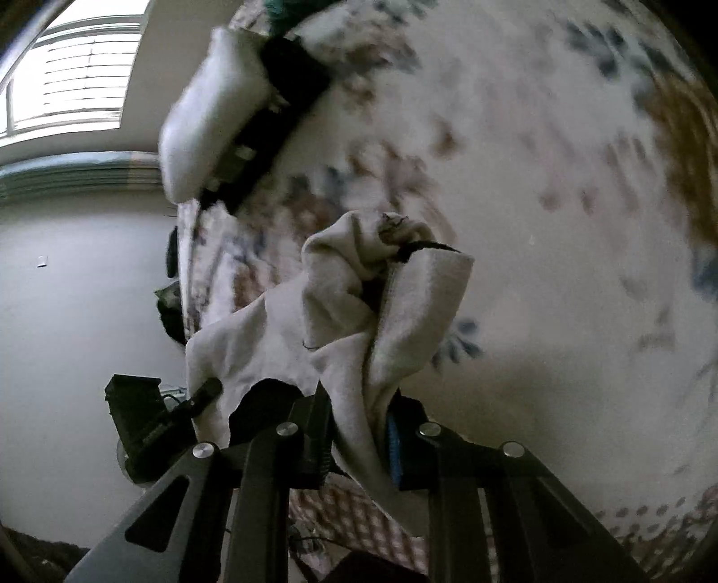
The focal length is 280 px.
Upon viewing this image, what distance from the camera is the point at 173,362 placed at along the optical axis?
5.987 feet

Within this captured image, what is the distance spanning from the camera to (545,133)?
0.425ft

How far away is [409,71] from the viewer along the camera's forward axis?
0.199m

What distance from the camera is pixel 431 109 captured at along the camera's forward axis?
191 mm

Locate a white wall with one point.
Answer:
(67,314)

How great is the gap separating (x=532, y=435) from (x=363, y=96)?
35.5 cm

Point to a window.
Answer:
(76, 76)

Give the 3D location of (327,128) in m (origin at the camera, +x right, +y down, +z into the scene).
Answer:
(-0.038, -0.214, 0.290)

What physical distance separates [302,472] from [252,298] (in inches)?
15.76

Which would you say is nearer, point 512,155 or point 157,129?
point 512,155

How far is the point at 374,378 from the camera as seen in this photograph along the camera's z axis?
93mm

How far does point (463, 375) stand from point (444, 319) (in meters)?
0.122

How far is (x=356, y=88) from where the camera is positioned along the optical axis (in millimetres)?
249

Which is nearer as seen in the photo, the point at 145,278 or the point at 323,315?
the point at 323,315

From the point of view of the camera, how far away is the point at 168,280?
1.875 meters

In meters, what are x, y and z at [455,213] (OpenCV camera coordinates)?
(0.073, -0.066, 0.190)

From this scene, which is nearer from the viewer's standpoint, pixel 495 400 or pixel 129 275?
pixel 495 400

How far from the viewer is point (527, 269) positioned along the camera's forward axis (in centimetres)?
15.4

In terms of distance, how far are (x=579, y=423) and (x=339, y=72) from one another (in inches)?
17.26
